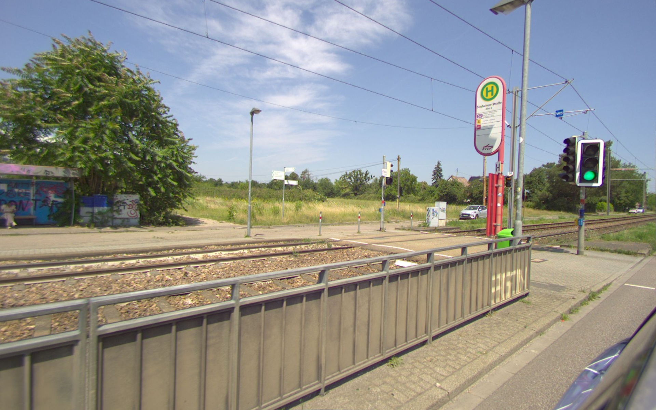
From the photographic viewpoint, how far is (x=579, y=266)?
27.8 feet

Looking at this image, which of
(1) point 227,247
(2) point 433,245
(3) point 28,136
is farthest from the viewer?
(3) point 28,136

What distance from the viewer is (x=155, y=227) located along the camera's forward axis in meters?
16.7

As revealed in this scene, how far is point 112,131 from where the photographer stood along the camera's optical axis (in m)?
14.8

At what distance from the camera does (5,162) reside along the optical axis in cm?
1358

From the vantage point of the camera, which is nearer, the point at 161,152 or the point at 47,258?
the point at 47,258

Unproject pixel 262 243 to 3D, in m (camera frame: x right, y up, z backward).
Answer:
(-2.03, -1.35, -11.29)

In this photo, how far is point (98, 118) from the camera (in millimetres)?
14254

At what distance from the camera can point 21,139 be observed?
545 inches

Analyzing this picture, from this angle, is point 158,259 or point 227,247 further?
point 227,247

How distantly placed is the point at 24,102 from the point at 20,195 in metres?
3.84

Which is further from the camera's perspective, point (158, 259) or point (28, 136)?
point (28, 136)

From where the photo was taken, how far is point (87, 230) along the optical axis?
564 inches

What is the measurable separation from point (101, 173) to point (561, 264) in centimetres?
1756

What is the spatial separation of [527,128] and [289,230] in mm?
14275

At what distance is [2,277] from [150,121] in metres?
12.6

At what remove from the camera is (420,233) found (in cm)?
1620

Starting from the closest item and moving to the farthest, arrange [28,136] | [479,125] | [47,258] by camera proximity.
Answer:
[479,125] → [47,258] → [28,136]

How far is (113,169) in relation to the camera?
16787 mm

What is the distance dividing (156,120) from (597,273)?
19.2m

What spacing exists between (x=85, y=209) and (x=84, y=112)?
13.5 ft

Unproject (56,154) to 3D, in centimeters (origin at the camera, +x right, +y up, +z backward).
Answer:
(-1157, 195, -1471)

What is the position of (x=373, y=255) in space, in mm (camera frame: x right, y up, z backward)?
(1436, -1528, -9837)
